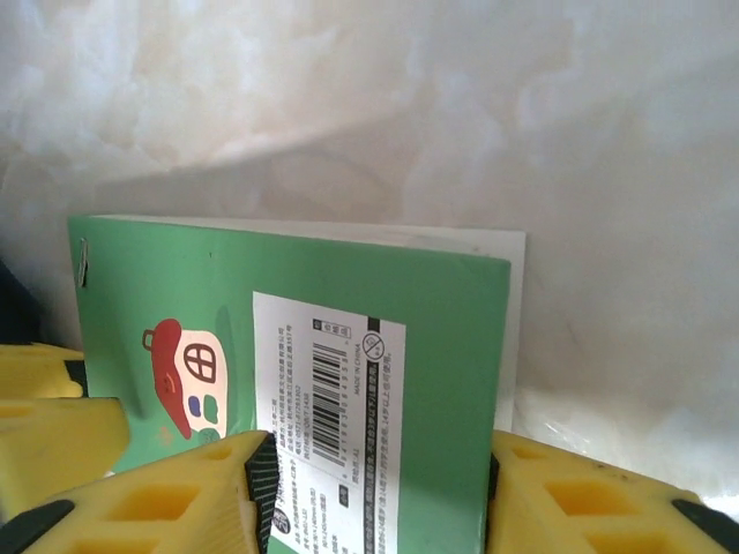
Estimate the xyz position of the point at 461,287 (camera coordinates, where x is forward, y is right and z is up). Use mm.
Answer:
(73, 15, -1)

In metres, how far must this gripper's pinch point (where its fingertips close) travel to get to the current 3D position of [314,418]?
0.015

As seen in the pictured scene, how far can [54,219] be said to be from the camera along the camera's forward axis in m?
0.180

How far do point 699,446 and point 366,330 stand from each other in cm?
7.5

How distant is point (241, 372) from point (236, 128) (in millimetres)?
72

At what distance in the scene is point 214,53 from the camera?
132 mm

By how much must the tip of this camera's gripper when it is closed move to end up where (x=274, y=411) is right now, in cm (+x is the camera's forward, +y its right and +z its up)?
(1.2, -2.3, 0.5)

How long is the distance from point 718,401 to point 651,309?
0.073 ft

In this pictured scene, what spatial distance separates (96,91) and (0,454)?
0.121 meters

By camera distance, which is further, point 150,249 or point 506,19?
point 150,249

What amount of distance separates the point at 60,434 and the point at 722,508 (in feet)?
0.500

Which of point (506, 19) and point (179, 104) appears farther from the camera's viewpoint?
point (179, 104)

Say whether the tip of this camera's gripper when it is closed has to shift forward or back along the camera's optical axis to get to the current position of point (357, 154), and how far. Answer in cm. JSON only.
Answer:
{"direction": "forward", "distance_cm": 2.5}

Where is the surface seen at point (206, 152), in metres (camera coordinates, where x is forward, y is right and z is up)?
(0.140, -0.051, 0.040)

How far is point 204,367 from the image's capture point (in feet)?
0.390

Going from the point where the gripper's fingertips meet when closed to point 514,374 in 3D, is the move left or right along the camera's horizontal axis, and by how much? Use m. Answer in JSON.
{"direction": "right", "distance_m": 0.034}

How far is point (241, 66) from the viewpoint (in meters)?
0.129

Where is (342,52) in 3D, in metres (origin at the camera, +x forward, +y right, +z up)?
(0.115, -0.007, 0.058)

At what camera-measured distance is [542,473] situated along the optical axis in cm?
7.1

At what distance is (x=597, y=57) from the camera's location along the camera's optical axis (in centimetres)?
9.1

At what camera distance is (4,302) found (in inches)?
7.02

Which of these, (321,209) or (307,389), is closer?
(307,389)

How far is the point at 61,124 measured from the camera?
0.169 metres

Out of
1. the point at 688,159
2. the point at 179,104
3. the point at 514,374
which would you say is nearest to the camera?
the point at 688,159

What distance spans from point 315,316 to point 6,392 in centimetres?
13.3

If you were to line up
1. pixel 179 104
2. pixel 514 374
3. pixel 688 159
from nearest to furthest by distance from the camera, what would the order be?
1. pixel 688 159
2. pixel 514 374
3. pixel 179 104

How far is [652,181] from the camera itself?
0.091 m
